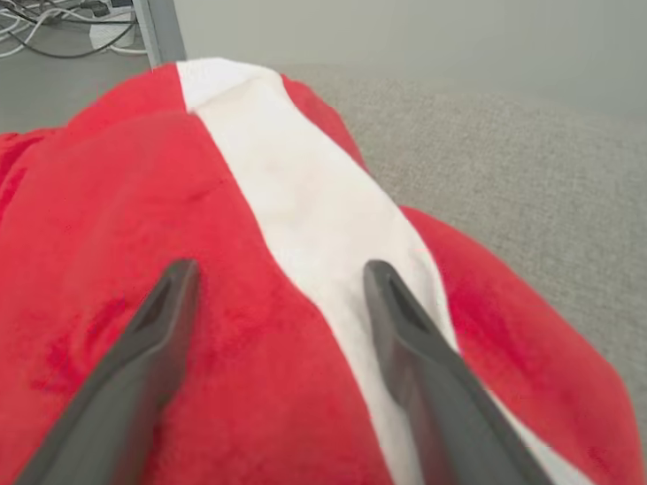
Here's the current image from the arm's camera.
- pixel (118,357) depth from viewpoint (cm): 7.3
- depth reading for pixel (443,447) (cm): 6.5
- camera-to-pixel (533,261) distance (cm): 13.9
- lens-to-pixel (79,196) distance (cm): 12.1
